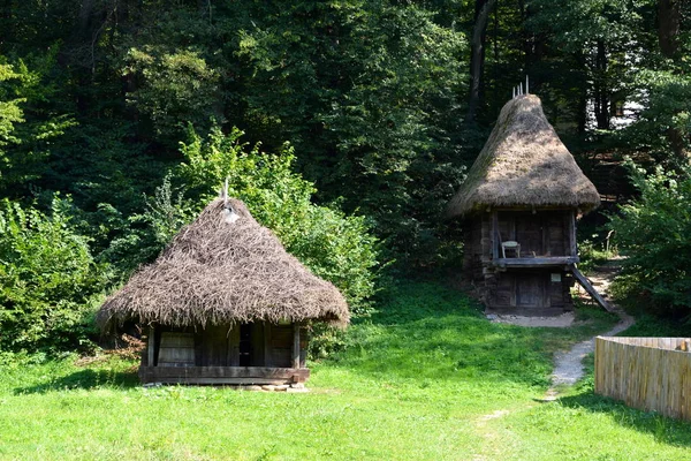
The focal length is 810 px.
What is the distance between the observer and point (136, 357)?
20.1 metres

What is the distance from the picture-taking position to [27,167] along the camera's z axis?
26.8m

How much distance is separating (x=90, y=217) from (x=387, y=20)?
12302 millimetres

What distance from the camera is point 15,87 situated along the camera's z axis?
2595cm

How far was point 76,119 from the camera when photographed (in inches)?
1186

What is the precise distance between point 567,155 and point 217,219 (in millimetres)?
13221

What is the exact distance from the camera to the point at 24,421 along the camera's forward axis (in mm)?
12094

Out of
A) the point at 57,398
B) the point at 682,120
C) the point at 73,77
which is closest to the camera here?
the point at 57,398

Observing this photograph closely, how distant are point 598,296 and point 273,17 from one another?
14.5 metres

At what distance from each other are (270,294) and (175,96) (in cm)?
1247

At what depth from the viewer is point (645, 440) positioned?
11539 mm

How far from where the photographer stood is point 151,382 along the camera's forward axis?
653 inches

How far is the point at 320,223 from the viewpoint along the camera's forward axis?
72.7 feet

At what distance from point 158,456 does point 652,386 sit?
7974mm

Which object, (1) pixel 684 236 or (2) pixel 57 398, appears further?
(1) pixel 684 236

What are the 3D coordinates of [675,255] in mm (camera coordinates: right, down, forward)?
(8726, 655, 21359)

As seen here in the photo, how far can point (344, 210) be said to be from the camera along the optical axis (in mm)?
28109

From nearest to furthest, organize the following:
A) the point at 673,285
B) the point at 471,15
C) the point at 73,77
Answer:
the point at 673,285
the point at 73,77
the point at 471,15

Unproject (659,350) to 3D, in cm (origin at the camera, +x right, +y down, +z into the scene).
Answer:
(506, 194, 1302)

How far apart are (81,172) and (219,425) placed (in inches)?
698

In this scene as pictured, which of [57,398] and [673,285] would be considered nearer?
[57,398]

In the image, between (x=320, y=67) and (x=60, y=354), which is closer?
(x=60, y=354)

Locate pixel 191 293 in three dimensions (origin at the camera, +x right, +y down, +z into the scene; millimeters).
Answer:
(-3023, 1234, 15883)
